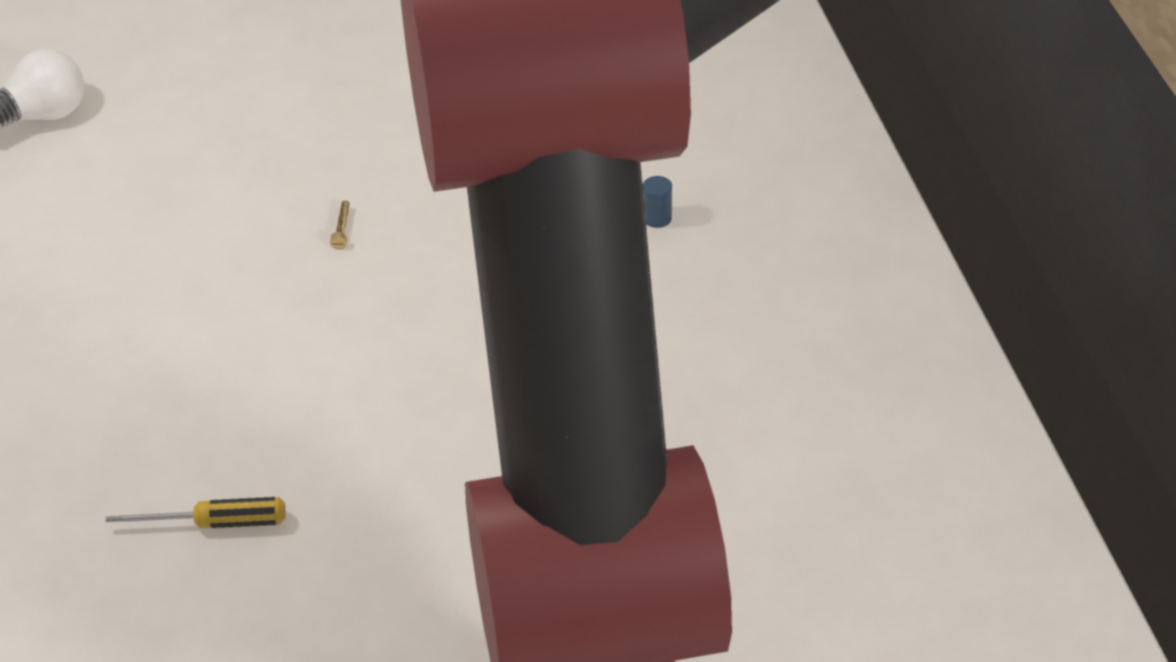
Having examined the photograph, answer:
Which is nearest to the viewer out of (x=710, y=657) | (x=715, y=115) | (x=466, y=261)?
(x=710, y=657)

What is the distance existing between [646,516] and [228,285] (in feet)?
1.752

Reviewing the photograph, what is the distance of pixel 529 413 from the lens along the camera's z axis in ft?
3.067

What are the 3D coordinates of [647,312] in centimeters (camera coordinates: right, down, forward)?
(2.6, -0.8, 93.7)

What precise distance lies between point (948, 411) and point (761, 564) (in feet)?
0.562

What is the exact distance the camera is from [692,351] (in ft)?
4.452

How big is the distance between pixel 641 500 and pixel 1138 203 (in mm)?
526

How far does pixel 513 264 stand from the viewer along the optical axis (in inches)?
35.77

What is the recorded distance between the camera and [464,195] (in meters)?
1.467

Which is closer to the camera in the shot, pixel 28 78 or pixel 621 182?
pixel 621 182

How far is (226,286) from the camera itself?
1407mm

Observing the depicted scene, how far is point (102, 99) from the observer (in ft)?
5.083

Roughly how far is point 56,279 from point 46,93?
0.160 m

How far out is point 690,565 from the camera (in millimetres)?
956

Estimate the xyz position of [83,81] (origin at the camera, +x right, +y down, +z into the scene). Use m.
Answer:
(-0.363, -0.179, 1.524)

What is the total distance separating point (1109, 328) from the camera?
1421 millimetres

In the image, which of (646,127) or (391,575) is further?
(391,575)

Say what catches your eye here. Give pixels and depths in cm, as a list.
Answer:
- cylinder (658, 201): 142.2 cm
- screwdriver (223, 513): 124.8 cm
